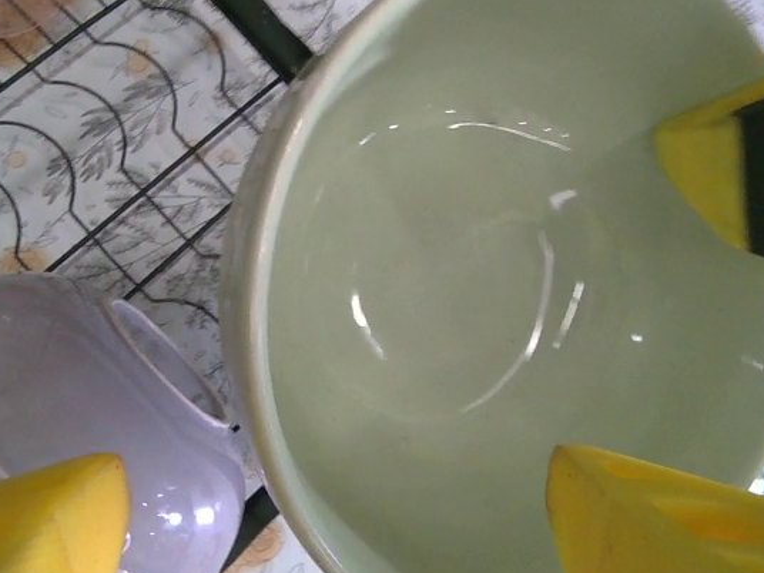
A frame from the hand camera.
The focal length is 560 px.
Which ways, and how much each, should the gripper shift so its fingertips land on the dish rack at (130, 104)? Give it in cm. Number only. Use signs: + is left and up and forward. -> (11.7, 1.9, 26.7)
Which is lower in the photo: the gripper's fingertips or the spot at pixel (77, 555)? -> the spot at pixel (77, 555)
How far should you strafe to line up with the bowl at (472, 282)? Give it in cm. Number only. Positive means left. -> -4.5
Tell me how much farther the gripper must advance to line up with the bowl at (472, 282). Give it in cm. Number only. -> 8.7
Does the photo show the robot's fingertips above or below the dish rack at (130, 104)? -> below
